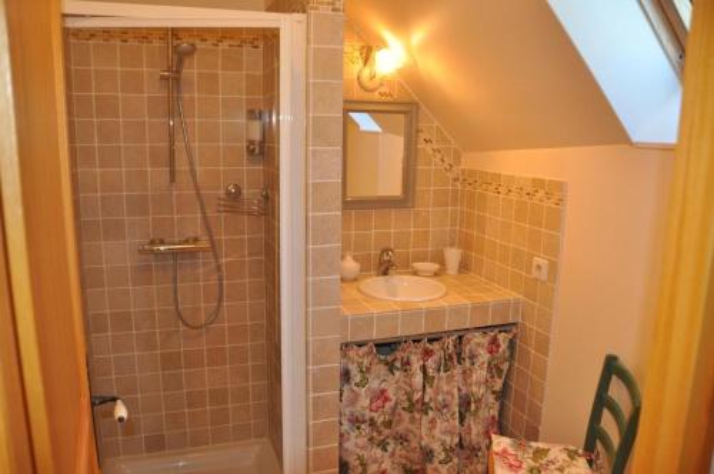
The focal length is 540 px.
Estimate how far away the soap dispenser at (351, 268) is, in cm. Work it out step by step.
Edges: (350, 252), (350, 280)
True span ≈ 14.5 cm
Apparent span = 280 − 252 = 28 px
Depth = focal length × true span ÷ apparent span = 540 × 14.5 ÷ 28 = 279.6 cm
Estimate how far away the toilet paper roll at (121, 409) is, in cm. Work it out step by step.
Edges: (120, 399), (120, 423)
True span ≈ 6.1 cm
Apparent span = 423 − 399 = 24 px
Depth = focal length × true span ÷ apparent span = 540 × 6.1 ÷ 24 = 137.2 cm
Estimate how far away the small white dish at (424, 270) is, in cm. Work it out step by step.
Edges: (412, 268), (440, 268)
True span ≈ 15.4 cm
Apparent span = 440 − 412 = 28 px
Depth = focal length × true span ÷ apparent span = 540 × 15.4 ÷ 28 = 297.0 cm
